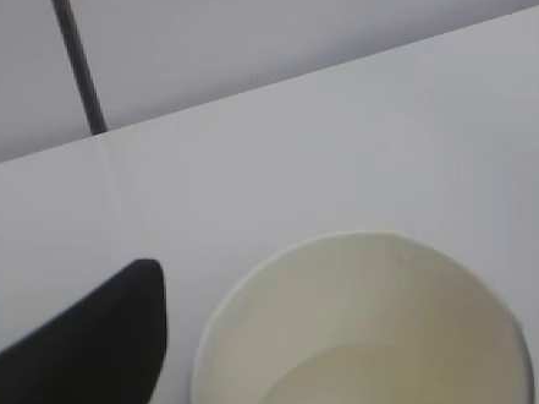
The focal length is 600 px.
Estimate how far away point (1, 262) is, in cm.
25.8
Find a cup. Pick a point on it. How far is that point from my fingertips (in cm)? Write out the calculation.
Where the fingertips would meet: pixel (367, 290), depth ≈ 12.0 cm
Cup: pixel (363, 347), depth ≈ 17.3 cm
Forward = object depth − fingertip depth = 17.3 − 12.0 = 5.3 cm
Right of the fingertips ≈ 0.0 cm
Down from the fingertips ≈ 3.0 cm
Straight-line distance = √(forward² + right² + down²) = √(5.3² + 0.0² + 3.0²) = 6.1 cm
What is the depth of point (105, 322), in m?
0.09
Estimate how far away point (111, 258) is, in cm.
26.0
